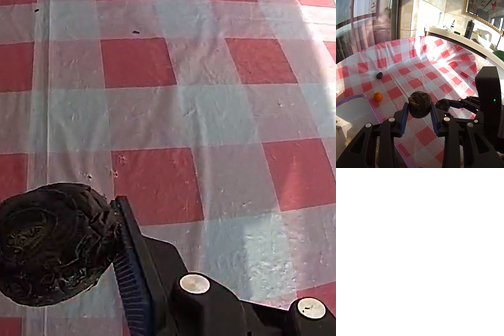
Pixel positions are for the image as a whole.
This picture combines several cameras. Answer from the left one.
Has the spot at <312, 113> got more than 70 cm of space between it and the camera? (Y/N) N
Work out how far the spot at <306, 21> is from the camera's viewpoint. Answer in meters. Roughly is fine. Close to 0.38 m.
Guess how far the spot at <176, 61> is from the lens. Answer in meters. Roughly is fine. 0.32 m.
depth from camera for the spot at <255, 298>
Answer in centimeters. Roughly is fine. Somewhere near 23 cm.
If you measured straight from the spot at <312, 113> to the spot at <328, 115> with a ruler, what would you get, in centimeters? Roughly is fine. It's about 2 cm.
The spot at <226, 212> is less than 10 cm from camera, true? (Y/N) N
